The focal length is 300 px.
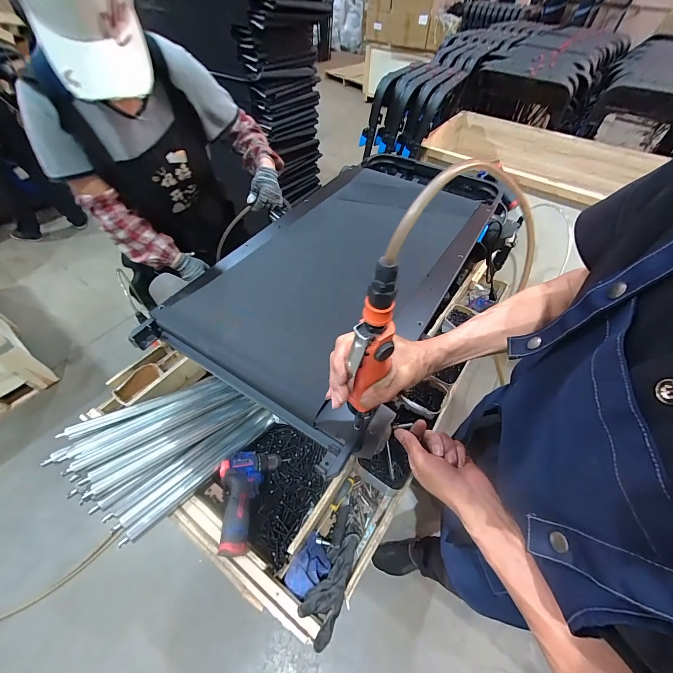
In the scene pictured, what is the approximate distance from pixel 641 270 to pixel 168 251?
1.02 metres

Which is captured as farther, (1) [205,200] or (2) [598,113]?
(2) [598,113]

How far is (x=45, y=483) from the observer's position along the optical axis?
1.25 metres

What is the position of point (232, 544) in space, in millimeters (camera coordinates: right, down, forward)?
(-203, 407, 595)

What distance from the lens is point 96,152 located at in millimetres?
707

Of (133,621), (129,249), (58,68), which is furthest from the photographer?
(133,621)

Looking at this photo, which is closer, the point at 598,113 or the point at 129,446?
the point at 129,446

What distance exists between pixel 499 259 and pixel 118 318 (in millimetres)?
2110

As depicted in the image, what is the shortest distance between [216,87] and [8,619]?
1784mm

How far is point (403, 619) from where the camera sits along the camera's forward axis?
102.1cm

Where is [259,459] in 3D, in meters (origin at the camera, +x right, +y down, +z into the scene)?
(-0.184, 0.293, 0.725)

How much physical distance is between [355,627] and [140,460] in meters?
0.91

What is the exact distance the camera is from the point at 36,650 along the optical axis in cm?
96.4

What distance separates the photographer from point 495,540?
342 millimetres

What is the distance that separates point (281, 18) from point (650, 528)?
1866mm

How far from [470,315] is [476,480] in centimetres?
74.6

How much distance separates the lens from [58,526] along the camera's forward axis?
46.62 inches

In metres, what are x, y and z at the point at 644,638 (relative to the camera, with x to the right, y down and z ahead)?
(0.194, 0.190, 0.191)

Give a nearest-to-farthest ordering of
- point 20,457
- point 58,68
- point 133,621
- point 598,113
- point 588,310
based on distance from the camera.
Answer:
point 588,310
point 58,68
point 133,621
point 20,457
point 598,113

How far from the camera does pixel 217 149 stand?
1.02 metres

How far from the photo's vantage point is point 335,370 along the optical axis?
1.095 feet

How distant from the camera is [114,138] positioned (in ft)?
2.36

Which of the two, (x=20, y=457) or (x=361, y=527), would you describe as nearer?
(x=361, y=527)
